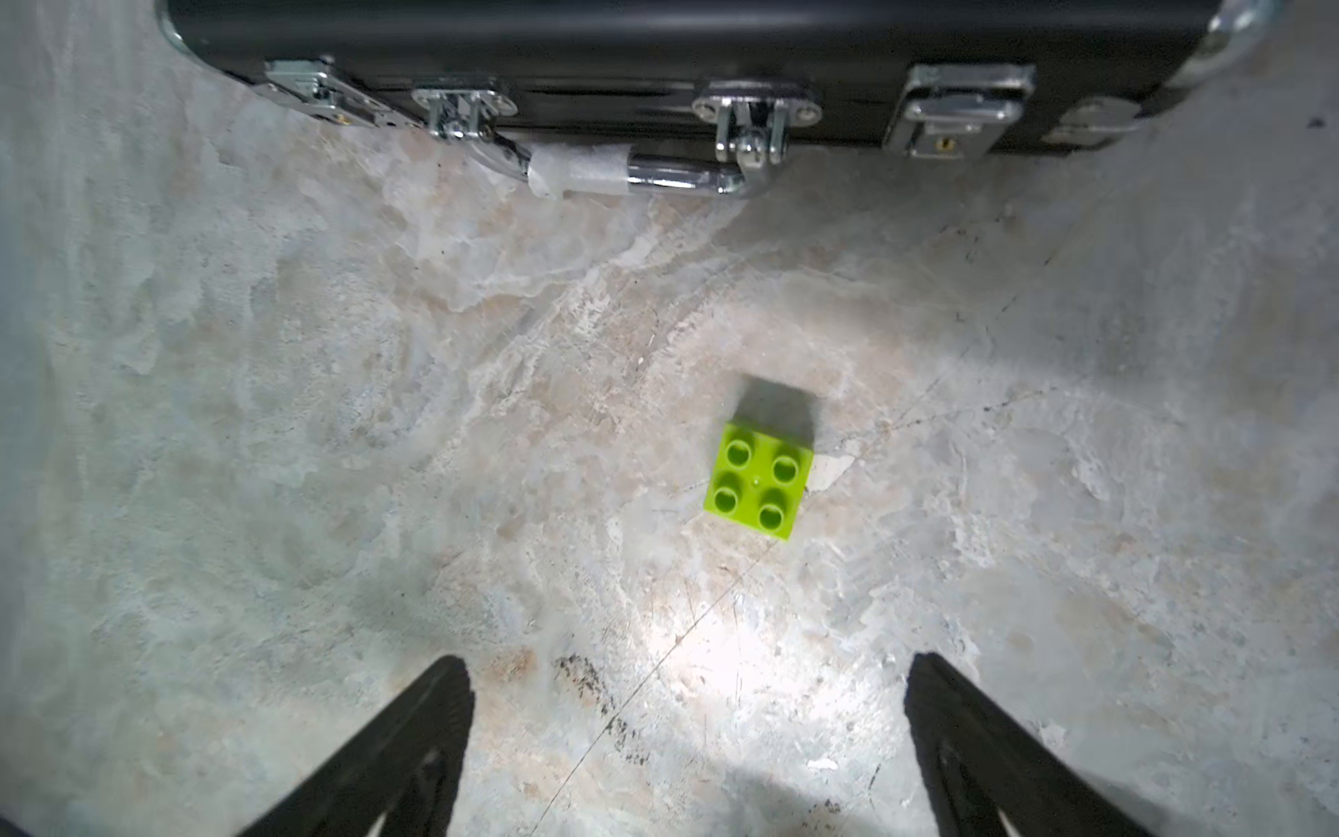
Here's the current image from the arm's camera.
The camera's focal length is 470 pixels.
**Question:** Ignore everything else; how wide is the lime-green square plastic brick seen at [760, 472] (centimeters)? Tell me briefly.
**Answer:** The breadth of the lime-green square plastic brick seen at [760, 472] is about 3.1 cm.

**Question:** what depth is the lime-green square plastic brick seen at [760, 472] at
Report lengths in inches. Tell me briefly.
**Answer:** The lime-green square plastic brick seen at [760, 472] lies at roughly 6.3 in from the camera.

